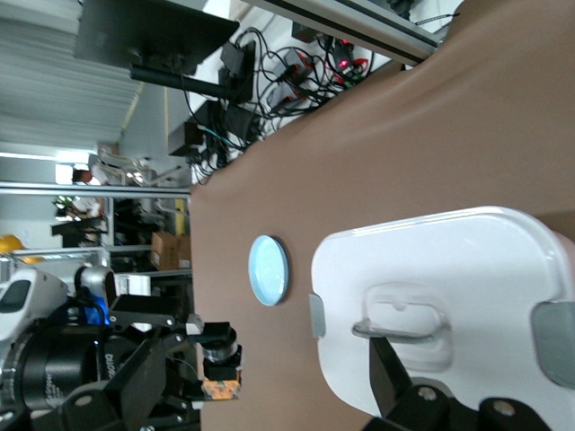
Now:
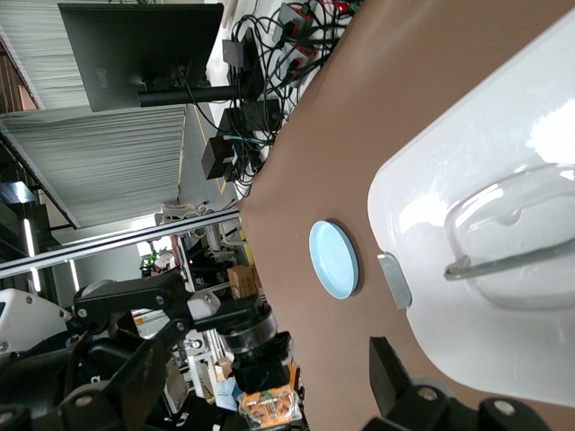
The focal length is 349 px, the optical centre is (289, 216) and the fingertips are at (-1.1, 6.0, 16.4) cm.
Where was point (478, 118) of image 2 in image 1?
[400, 241]
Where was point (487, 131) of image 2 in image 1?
[403, 251]
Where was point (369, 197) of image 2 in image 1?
[318, 251]
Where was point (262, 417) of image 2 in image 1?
[214, 393]
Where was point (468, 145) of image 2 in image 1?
[391, 253]
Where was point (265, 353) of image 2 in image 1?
[227, 361]
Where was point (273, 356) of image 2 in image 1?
[232, 364]
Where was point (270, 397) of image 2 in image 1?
[222, 383]
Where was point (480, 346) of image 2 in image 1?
[359, 379]
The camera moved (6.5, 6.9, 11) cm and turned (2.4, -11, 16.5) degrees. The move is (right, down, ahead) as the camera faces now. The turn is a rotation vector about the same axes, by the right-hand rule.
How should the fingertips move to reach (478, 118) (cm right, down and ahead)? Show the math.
Same point in image 1: (400, 241)
Lens distortion: small
With the camera's turn undone = (400, 241) rotated by (-2.4, 11, -16.5) degrees = (484, 213)
Disparity in y = 213 - 118 = 95 px
Pixels from centre = 213 - 216 = -3 px
Depth = (focal length * move down - pixels from centre * move ahead) / disparity = (349 * 6.9 - (-3) * 11) / 95 = (2408.1 - (-33)) / 95 = 2441.1 / 95 = 25.7 cm
Right of the camera ~ 14.1 cm
Down from the camera ~ -7.3 cm
From the fingertips = (right, down, depth) - fingertips = (14.1, -7.3, 25.7) - (-1.1, 6.0, 16.4) = (15.2, -13.3, 9.3) cm
Would closing now pinch that exact spot? no
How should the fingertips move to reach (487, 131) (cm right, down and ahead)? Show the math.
Same point in image 1: (403, 251)
Lens distortion: small
With the camera's turn undone = (403, 251) rotated by (-2.4, 11, -16.5) degrees = (491, 222)
Disparity in y = 222 - 131 = 91 px
Pixels from centre = 222 - 216 = 6 px
Depth = (focal length * move down - pixels from centre * move ahead) / disparity = (349 * 6.9 - 6 * 11) / 91 = (2408.1 - 66) / 91 = 2342.1 / 91 = 25.7 cm
Right of the camera ~ 14.7 cm
Down from the camera ~ -6.4 cm
From the fingertips = (right, down, depth) - fingertips = (14.7, -6.4, 25.7) - (-1.1, 6.0, 16.4) = (15.8, -12.4, 9.3) cm
Would closing now pinch that exact spot? no
